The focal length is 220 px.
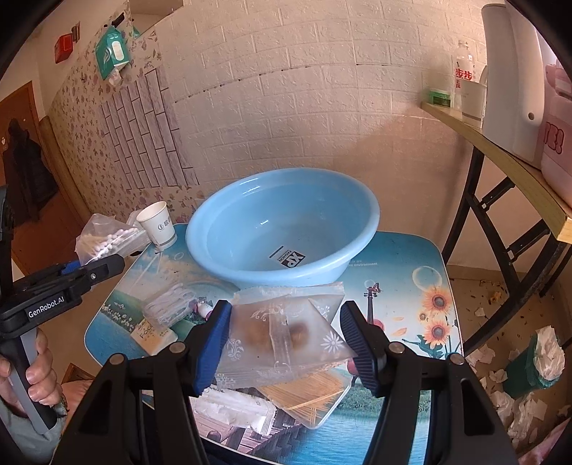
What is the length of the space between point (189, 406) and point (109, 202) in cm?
190.1

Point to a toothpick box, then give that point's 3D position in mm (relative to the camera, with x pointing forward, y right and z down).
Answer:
(311, 395), at (169, 24, 156)

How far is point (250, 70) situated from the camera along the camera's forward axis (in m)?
0.57

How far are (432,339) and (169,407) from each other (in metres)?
0.27

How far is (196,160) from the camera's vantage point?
0.87 m

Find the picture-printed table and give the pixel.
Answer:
[404,273]

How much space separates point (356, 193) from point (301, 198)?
0.11 metres

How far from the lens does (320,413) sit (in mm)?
156

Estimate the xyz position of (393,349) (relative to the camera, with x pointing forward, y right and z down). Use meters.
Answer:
(0.066, 0.040, 0.043)

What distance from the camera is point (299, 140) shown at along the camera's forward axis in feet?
2.30

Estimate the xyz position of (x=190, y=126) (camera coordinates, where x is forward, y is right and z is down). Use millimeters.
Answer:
(766, -389, -439)

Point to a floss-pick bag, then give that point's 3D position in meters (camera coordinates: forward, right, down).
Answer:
(169, 305), at (0.259, -0.159, 0.098)

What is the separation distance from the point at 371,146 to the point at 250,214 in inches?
19.21

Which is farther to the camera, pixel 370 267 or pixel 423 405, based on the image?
pixel 370 267

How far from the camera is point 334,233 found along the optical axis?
1.152 ft

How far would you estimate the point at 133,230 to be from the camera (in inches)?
6.81

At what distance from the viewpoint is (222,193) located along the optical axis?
1.163 ft

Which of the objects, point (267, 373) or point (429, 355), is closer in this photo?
point (267, 373)

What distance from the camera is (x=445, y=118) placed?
329 mm

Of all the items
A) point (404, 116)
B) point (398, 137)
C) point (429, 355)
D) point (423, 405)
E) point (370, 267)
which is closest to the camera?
point (423, 405)

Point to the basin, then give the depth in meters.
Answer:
(281, 226), 0.404 meters
